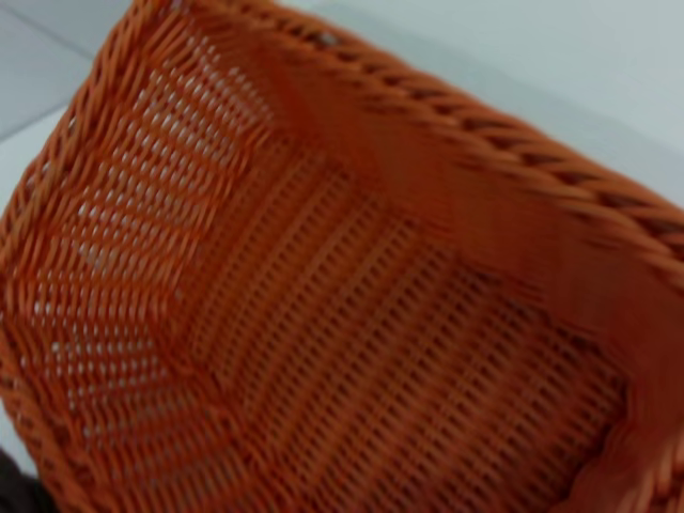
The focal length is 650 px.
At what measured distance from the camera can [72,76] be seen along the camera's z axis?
0.482 meters

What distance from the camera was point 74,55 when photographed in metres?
0.479

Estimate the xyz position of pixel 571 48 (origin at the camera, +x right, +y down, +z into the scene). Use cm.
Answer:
(11.2, -10.6, 33.0)

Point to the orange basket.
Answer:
[322, 310]

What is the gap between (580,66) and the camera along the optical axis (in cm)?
32.5

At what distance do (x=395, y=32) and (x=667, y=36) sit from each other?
0.143 m

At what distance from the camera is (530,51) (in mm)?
339

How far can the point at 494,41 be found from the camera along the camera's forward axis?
1.145 ft

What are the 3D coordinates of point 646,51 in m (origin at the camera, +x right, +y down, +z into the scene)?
(0.142, -0.099, 0.313)

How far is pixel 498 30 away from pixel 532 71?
3.3cm

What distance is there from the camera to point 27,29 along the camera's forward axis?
487 millimetres

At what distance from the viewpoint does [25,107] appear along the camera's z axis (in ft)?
1.607

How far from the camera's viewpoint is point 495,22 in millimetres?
352
